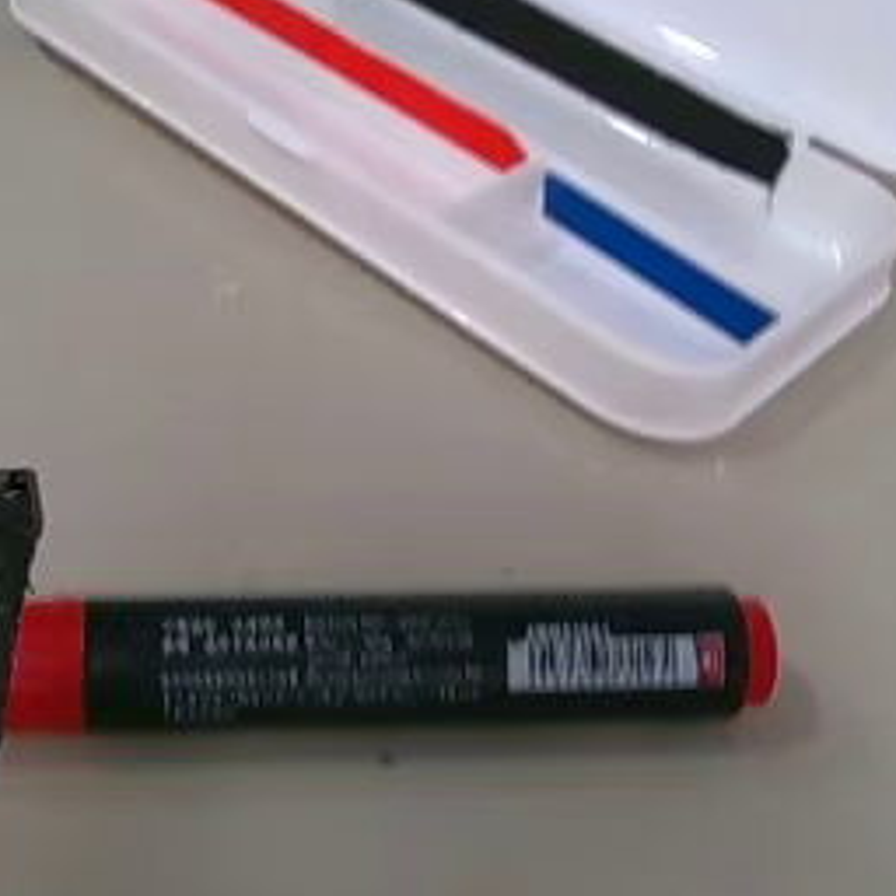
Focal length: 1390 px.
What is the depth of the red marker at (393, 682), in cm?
18.8
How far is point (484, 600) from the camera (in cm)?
19.4
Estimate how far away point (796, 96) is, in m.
0.286
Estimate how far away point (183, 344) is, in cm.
25.4
